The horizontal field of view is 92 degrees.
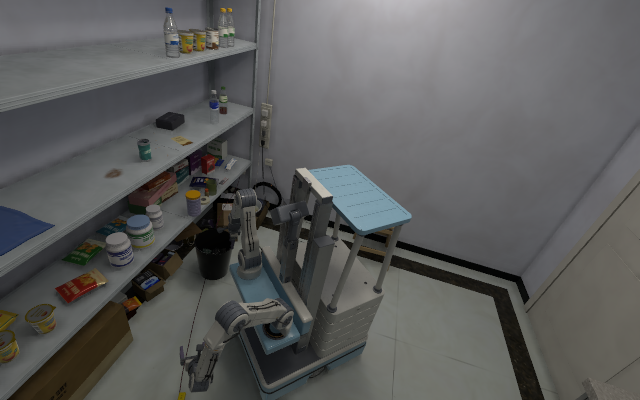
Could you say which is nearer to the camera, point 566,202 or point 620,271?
point 620,271

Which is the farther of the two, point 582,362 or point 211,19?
point 211,19

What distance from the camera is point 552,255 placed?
2.49 m

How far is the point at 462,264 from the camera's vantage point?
9.536 ft

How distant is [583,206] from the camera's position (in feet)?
7.56

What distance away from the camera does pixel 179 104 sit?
230.8cm

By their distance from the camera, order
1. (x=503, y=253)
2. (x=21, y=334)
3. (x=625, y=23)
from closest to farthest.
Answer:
(x=21, y=334), (x=625, y=23), (x=503, y=253)

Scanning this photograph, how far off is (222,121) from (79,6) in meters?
0.98

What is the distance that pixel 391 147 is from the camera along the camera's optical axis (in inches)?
98.94

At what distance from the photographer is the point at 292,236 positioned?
4.566 ft

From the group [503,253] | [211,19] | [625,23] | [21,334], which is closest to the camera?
[21,334]

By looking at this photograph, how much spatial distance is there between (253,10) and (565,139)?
2406 mm

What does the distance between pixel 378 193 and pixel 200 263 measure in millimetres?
1429

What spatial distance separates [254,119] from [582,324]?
9.117 ft

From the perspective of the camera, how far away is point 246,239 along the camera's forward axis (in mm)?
1532

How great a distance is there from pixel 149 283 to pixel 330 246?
1449 millimetres

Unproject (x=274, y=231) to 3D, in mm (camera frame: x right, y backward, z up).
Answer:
(-424, -2883, -294)

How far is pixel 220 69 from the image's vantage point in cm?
253.5

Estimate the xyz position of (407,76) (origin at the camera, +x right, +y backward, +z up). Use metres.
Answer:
(0.627, -2.217, 0.886)

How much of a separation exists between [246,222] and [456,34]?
1799 mm

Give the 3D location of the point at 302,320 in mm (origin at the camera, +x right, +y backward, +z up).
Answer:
(-80, -1405, -548)

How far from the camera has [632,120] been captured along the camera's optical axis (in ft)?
6.63

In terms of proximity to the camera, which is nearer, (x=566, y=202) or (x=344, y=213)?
(x=344, y=213)
